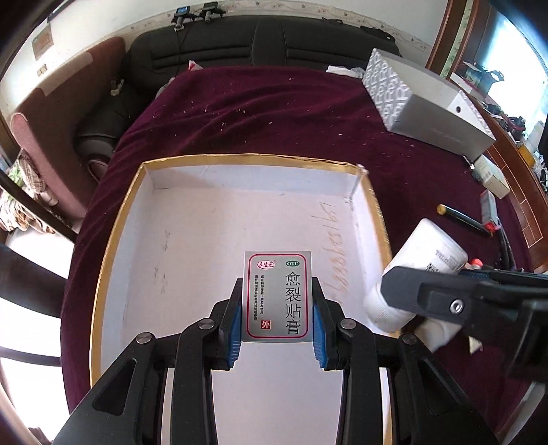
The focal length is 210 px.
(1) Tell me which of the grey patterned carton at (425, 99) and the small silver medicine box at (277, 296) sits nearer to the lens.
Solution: The small silver medicine box.
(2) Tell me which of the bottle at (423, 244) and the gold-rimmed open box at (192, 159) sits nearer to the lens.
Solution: The bottle.
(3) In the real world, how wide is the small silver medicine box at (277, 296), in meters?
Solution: 0.032 meters.
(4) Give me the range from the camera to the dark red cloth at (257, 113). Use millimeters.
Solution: 278 millimeters.
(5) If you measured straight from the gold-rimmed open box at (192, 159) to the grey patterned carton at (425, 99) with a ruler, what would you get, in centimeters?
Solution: 34.0 centimeters.
